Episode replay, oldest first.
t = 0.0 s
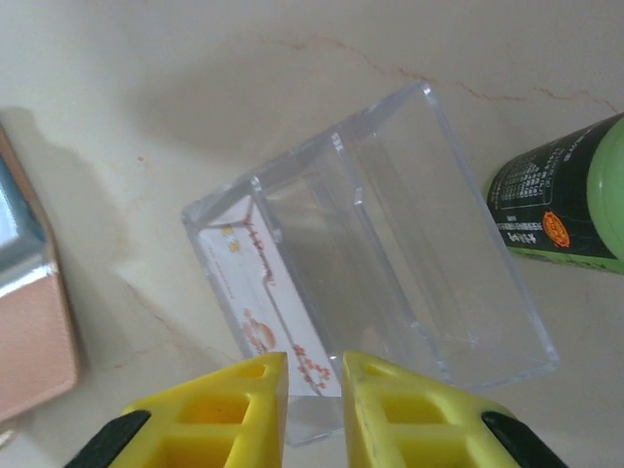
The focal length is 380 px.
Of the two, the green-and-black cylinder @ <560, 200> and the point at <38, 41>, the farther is the point at <38, 41>.
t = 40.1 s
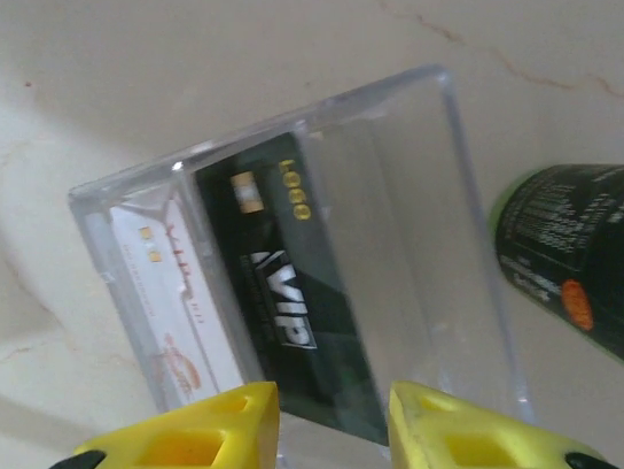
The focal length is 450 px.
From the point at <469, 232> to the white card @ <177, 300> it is 102mm.
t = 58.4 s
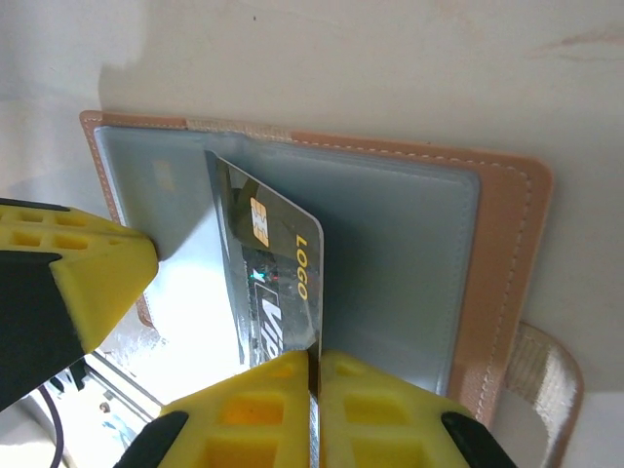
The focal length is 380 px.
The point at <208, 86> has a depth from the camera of 112mm.
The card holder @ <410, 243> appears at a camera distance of 93mm.
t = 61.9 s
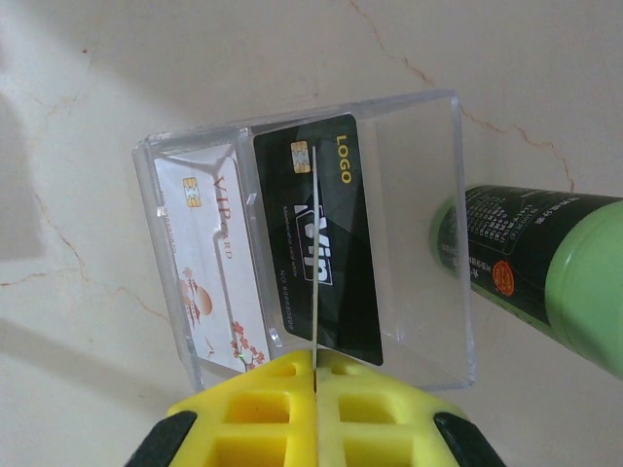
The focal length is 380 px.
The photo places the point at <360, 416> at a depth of 72mm.
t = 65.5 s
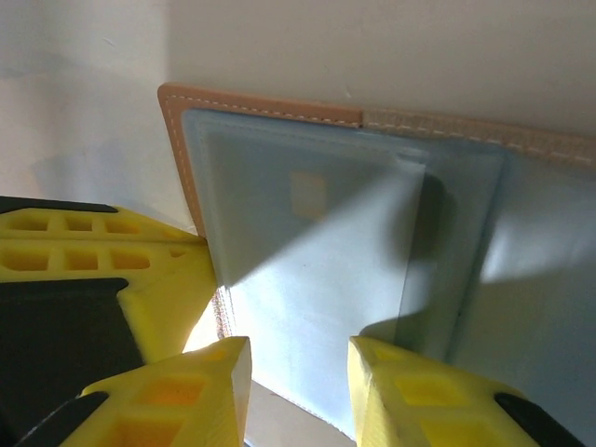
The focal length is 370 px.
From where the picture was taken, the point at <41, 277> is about 82mm away.
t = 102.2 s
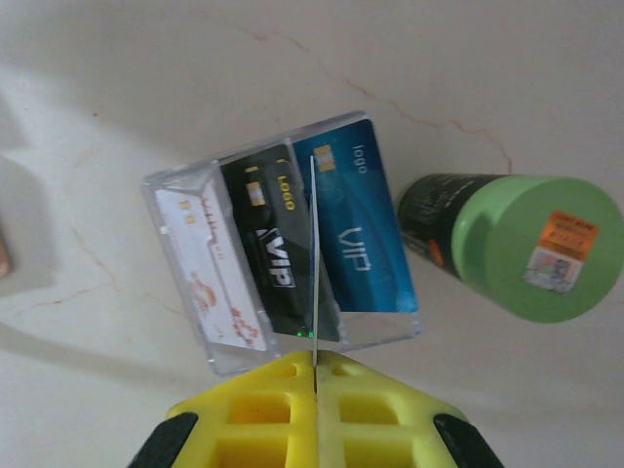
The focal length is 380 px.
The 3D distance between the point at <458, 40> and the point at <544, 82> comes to 57mm.
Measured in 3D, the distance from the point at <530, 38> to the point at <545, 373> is 209mm.
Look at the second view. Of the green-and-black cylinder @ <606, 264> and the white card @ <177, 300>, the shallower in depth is the green-and-black cylinder.
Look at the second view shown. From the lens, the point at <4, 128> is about 163mm away.
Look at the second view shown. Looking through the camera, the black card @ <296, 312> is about 117mm away.
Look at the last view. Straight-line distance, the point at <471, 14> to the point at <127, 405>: 304mm.
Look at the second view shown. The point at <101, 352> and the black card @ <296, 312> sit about 100mm from each other.
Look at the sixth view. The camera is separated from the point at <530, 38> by 214mm.
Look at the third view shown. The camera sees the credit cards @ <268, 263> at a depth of 113mm.
